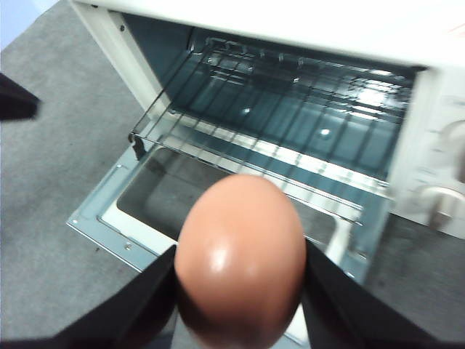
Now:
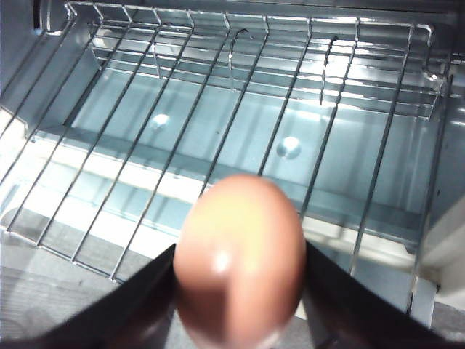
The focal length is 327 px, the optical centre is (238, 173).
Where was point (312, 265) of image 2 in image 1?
on the gripper
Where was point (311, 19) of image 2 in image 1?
[345, 65]
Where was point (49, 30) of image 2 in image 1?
[191, 50]
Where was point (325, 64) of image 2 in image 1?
[349, 90]
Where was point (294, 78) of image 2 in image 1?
[331, 96]
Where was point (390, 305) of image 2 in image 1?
on the gripper
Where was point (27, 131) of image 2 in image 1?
[168, 108]
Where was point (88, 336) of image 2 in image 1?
on the gripper
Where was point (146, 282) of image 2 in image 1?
on the gripper
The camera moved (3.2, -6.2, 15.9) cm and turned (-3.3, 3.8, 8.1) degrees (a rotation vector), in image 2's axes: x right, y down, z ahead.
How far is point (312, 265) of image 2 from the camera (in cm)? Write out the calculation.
In image 1: it moves with the camera, so can't triangulate
Estimated depth: about 9.9 cm
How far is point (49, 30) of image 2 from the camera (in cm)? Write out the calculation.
In image 1: (191, 50)
Lens distortion: small
Corrected for the turn = (191, 50) rotated by (3.3, -3.8, -8.1) degrees = (148, 36)
Shift in x = 148 - 49 = 99 px
Pixels from centre = 148 - 238 = -90 px
Depth = (focal length * move right - pixels from centre * move ahead) / shift = (327 * 3.2 - (-90) * 15.9) / 99 = (1046.4 - (-1431)) / 99 = 2477.4 / 99 = 25.0 cm
